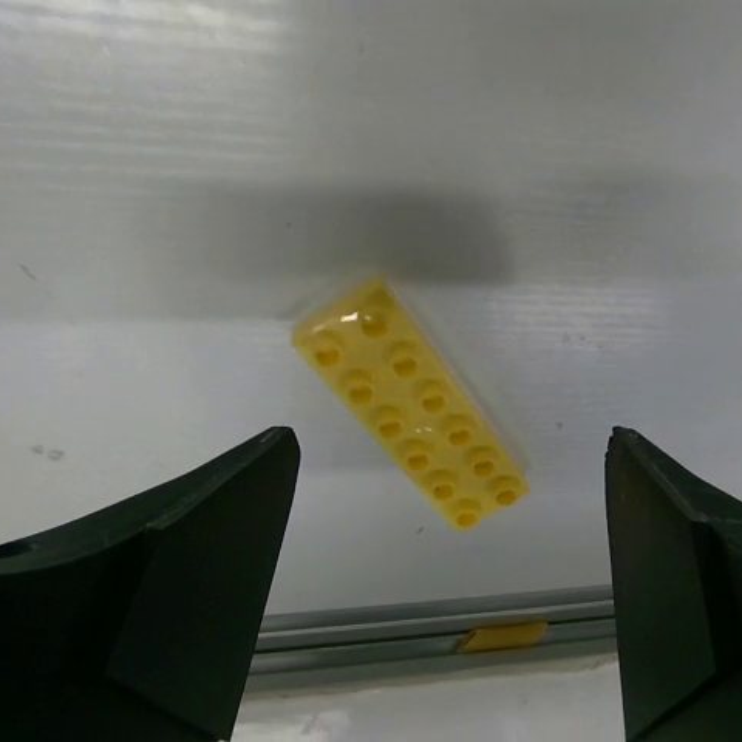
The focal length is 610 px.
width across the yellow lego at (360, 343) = 3 cm
